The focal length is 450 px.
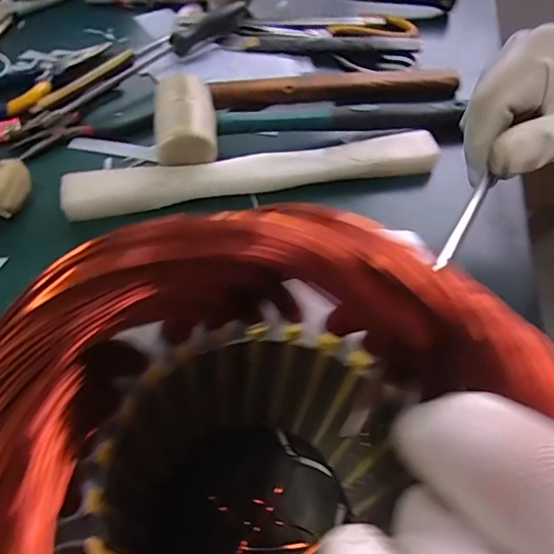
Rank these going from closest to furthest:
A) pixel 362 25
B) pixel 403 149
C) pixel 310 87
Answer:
pixel 403 149
pixel 310 87
pixel 362 25

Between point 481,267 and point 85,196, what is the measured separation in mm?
319

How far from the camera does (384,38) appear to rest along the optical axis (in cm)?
47.9

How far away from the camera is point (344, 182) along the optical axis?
37.3 centimetres

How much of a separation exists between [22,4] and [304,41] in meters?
0.312

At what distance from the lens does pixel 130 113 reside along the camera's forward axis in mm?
415

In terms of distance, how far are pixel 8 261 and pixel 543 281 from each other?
4.409 feet

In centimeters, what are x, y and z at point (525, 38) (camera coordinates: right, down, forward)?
(12.7, -12.2, 22.9)

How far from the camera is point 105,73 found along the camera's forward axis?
44.3cm

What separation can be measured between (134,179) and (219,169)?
6.4cm

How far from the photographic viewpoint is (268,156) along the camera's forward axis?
35.7 cm

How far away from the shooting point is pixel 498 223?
0.352 meters

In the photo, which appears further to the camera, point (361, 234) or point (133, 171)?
point (133, 171)

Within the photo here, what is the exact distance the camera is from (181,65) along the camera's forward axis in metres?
0.458

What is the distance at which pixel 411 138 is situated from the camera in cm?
37.7

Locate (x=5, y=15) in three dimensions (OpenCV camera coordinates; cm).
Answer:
(-29.6, -28.6, 49.0)

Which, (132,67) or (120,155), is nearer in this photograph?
(120,155)

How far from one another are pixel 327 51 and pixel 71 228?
0.321 m

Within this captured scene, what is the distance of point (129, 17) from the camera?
51.3 cm

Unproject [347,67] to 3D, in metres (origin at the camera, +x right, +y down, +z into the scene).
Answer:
(0.073, -0.218, 0.467)

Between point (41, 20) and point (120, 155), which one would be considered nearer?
point (120, 155)

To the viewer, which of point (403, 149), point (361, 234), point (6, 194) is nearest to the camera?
point (361, 234)

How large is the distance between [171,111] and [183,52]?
0.171 meters
